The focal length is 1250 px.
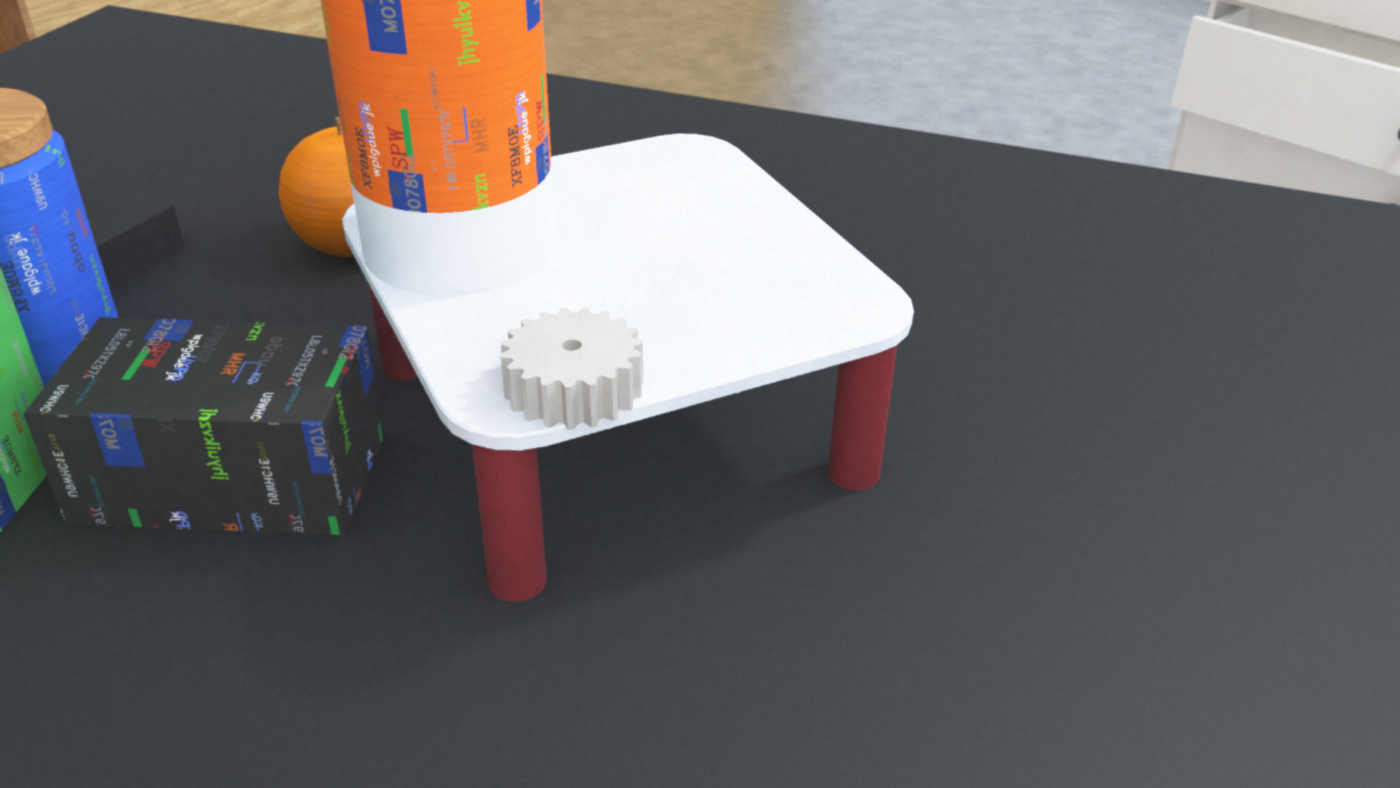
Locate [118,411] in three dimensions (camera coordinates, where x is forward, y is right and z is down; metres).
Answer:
(0.520, -0.242, 0.007)

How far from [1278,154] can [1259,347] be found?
51.42 inches

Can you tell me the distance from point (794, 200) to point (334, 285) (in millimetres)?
282

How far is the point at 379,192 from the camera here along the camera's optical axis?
1.704ft

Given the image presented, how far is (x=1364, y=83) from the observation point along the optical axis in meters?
1.636

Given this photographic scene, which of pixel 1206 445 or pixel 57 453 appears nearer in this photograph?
pixel 57 453

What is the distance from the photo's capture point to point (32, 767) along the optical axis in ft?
1.483

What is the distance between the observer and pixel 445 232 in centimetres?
52.3

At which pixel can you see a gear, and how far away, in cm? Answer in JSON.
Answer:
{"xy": [572, 367], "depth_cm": 46.5}

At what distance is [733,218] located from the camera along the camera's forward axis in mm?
602

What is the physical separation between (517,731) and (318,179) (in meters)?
0.369

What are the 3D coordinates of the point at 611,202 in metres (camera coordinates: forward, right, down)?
(0.613, -0.044, -0.094)

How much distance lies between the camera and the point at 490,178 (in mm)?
516

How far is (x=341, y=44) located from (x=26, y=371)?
0.718 feet

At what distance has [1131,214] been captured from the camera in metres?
0.810

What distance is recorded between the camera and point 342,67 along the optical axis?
1.626 feet

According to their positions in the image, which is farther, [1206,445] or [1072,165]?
[1072,165]

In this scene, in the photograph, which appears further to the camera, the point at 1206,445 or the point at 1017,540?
the point at 1206,445
